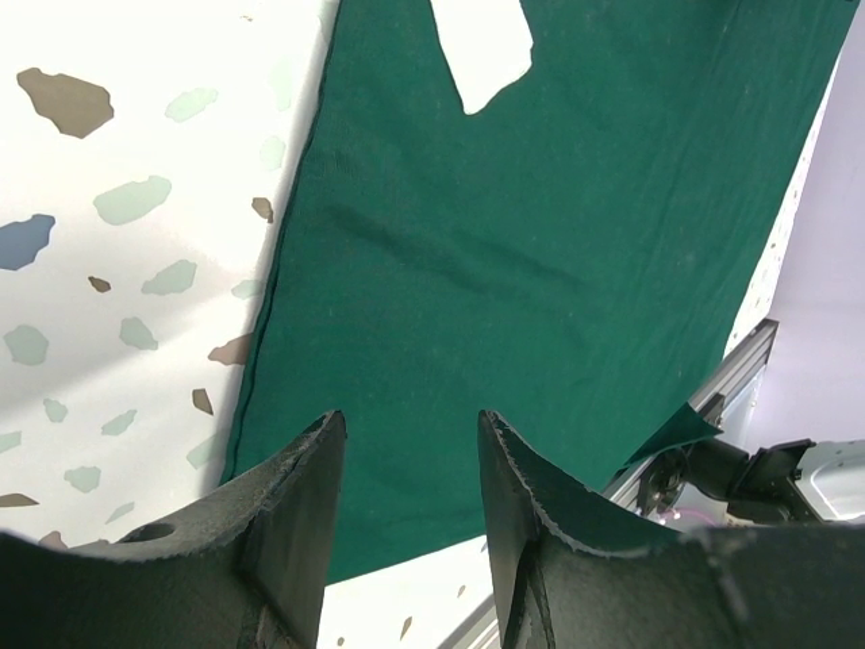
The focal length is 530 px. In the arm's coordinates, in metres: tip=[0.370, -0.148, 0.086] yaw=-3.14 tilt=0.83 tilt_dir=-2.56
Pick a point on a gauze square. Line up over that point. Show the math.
Gauze square: at (484, 47)
Spot straight below the gripper: (292, 337)
Offset right in the image ≈ 0.096 m
Offset up in the image ≈ 0.100 m
Image right, in the arm's axes = (cos(yaw), sin(yaw)) = (cos(-3.14), sin(-3.14)) = (-1.000, -0.002)
Image up, in the arm's axes = (-sin(yaw), cos(yaw)) = (0.002, -1.000)
Move = offset right × image right + offset up × image up = 0.096 × (-1.000, -0.002) + 0.100 × (0.002, -1.000) = (-0.096, -0.100) m
New position = tip + move = (0.370, -0.148) + (-0.096, -0.100) = (0.274, -0.248) m
Distance to move = √((-0.096)² + (-0.100)²) = 0.139 m
Lined up before the move (within 0.02 m)? 0.139 ≥ 0.02, so no
